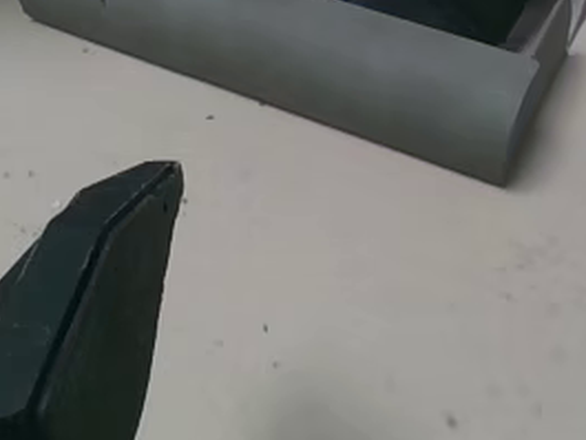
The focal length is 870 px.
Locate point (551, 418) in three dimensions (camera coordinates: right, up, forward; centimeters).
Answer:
(5.0, -3.8, 17.1)

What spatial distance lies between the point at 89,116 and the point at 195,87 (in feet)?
0.095

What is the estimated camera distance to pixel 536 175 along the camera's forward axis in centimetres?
20.9

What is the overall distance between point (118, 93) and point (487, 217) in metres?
0.103

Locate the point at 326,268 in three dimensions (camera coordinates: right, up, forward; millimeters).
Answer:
(8, -10, 195)

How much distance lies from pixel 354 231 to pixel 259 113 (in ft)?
0.148

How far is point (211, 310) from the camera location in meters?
0.189

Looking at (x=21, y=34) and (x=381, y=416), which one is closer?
(x=381, y=416)

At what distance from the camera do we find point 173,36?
0.229m

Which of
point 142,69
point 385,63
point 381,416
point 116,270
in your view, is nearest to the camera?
point 116,270

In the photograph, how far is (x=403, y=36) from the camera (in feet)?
0.665

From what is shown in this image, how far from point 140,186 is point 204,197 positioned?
99mm

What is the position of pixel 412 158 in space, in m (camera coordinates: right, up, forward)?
(0.030, 0.016, 0.214)

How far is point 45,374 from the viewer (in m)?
0.082

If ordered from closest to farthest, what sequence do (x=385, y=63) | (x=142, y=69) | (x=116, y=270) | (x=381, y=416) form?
(x=116, y=270) < (x=381, y=416) < (x=385, y=63) < (x=142, y=69)

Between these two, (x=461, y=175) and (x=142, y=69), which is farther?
(x=142, y=69)

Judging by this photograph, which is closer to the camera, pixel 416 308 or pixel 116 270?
pixel 116 270

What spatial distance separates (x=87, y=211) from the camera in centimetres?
10.4

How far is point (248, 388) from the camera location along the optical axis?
178mm

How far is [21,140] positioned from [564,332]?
13.9 cm

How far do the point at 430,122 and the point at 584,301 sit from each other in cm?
5.3

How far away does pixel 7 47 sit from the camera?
246 mm

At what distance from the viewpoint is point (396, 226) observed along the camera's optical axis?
201 mm
